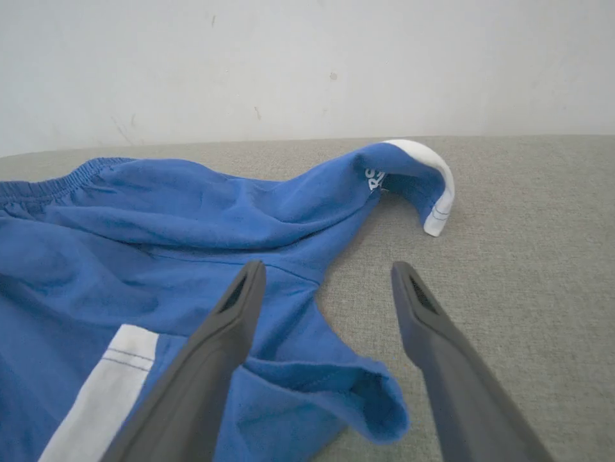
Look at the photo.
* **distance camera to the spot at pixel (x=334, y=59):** 17 in
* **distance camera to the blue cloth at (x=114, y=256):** 8 in
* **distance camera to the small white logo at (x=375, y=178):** 9 in
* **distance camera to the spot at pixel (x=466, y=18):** 14 in
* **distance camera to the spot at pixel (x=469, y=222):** 9 in
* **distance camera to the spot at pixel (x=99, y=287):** 7 in
